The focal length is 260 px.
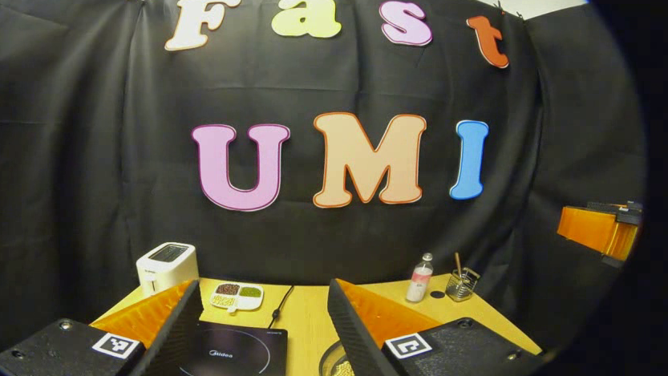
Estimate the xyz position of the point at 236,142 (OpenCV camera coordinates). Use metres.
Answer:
(-0.284, -0.154, 0.707)

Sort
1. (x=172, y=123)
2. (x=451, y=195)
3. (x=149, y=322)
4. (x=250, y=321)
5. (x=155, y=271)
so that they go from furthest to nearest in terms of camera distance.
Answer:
(x=451, y=195) > (x=172, y=123) > (x=250, y=321) > (x=155, y=271) > (x=149, y=322)

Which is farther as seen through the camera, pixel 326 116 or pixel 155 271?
pixel 326 116

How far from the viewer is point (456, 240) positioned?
82.4 cm

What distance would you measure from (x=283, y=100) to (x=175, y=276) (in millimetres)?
655

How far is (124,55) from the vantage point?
22.89 inches

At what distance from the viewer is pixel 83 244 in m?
0.490

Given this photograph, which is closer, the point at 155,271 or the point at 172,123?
the point at 155,271

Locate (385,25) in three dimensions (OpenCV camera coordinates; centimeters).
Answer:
(22.6, -62.7, 72.2)

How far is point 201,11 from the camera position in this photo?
2.022 ft

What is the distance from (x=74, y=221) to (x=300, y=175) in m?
0.734

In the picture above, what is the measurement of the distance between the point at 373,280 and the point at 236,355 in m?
0.565

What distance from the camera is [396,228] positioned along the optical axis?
836mm

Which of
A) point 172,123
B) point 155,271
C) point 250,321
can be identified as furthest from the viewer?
point 172,123

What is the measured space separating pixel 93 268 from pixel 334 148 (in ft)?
2.950

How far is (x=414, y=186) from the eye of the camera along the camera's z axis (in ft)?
2.599

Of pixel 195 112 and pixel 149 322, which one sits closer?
pixel 149 322

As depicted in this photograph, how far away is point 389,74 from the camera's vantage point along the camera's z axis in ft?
2.422

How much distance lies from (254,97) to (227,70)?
0.143 meters

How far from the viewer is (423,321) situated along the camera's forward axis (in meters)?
0.102

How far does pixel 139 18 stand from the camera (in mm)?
566

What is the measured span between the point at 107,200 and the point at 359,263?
88.7cm

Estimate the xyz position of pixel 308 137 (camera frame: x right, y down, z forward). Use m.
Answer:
(-0.072, -0.168, 0.736)
